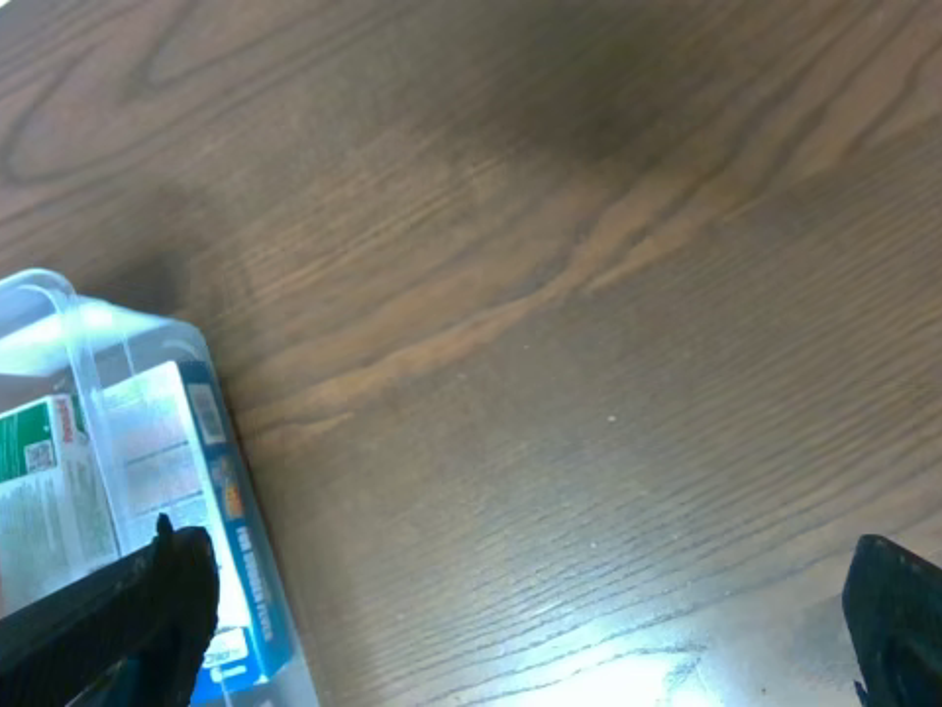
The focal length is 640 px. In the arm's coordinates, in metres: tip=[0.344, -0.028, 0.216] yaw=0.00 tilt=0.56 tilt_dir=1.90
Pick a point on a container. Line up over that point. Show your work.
Container: at (22, 342)
Where the gripper would land: (621, 467)
Offset right in the picture ≈ -0.304 m
Offset up in the picture ≈ 0.060 m
Picture right, in the arm's axes = (cos(yaw), sin(yaw)) = (cos(0.00), sin(0.00)) = (1.000, 0.000)
Picture up, in the arm's axes = (-sin(yaw), cos(yaw)) = (0.000, 1.000)
Move = offset right · picture right + offset up · picture up = -0.304 · (1.000, 0.000) + 0.060 · (0.000, 1.000) = (-0.304, 0.060) m
New position = tip + move = (0.344, -0.028) + (-0.304, 0.060) = (0.040, 0.032) m
Distance to move = √((-0.304)² + 0.060²) = 0.310 m
Already lined up (within 0.02 m)? 0.310 ≥ 0.02, so no
